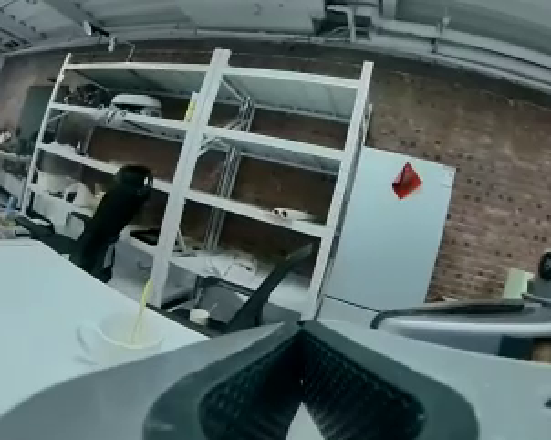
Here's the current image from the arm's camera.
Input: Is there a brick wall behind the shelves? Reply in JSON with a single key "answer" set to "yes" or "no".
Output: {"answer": "yes"}
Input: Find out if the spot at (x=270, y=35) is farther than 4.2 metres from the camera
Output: no
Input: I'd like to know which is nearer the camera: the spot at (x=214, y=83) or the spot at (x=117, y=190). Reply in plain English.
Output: The spot at (x=117, y=190), it seems.
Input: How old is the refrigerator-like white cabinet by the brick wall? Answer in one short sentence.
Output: I can't tell its age from this photo.
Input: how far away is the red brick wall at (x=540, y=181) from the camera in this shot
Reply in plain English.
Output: It's 1.61 metres away.
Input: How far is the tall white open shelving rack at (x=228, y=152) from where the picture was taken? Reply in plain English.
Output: It's roughly 2.27 metres from the lens.
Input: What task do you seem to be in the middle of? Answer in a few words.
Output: Possibly reaching for something on the table
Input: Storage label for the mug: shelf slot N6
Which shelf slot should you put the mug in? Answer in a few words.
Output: Shelf slot N6
